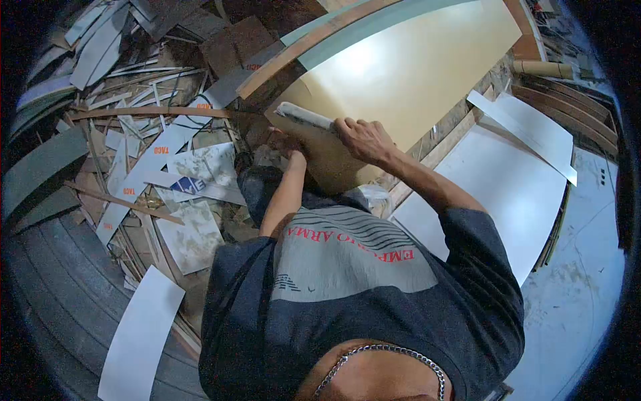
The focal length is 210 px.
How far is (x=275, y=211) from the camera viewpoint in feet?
1.344

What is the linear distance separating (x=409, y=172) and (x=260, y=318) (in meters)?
0.345

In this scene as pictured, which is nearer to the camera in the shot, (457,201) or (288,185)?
(457,201)

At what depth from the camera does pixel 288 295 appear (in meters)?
0.220

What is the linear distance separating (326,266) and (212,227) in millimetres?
1202

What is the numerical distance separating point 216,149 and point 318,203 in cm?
88.9

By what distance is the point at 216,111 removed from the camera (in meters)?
1.033

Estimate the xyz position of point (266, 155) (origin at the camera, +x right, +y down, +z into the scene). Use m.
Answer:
(-0.316, -0.289, 1.224)

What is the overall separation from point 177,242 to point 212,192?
1.493 ft

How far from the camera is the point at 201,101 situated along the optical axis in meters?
1.001

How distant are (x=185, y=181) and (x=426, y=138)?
6.024ft

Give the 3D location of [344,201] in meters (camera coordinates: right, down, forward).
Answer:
(0.076, -0.002, 0.586)

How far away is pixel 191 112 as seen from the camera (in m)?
0.986

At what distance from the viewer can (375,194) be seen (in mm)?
1569

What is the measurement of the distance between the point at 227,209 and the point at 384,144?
1.142 metres

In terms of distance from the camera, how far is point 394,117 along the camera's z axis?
6.277ft

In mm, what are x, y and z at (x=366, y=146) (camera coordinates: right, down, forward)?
(95, -110, 386)

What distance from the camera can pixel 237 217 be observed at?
1269 mm

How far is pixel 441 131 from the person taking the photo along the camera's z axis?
154.4 centimetres
